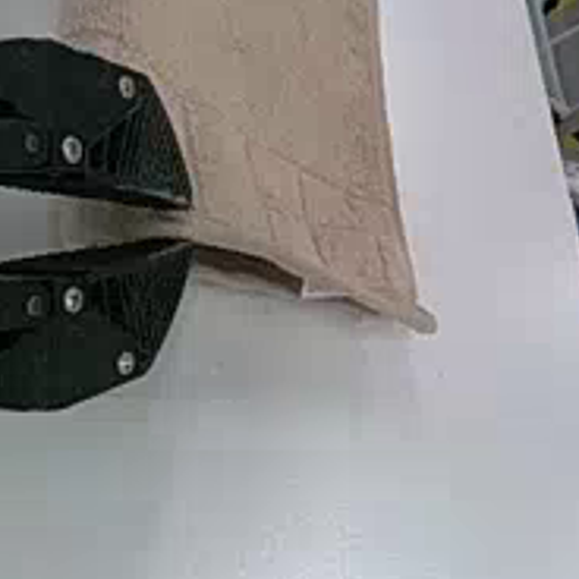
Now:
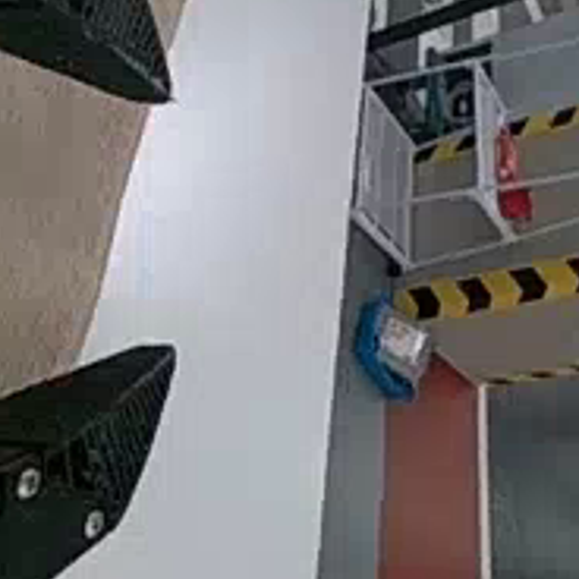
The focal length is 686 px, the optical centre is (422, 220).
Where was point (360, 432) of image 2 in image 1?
hidden
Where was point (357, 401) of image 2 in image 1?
hidden
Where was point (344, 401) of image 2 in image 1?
hidden
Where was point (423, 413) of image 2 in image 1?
out of view
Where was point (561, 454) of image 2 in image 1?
out of view
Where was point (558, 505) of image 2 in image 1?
out of view
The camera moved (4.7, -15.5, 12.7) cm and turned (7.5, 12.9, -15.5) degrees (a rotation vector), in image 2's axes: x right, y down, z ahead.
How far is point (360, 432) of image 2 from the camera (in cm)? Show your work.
Match in image 1: hidden, so can't triangulate
Depth by eye ≈ 205.3 cm
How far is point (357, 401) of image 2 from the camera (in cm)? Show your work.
Match in image 1: hidden, so can't triangulate
Depth by eye ≈ 207.9 cm
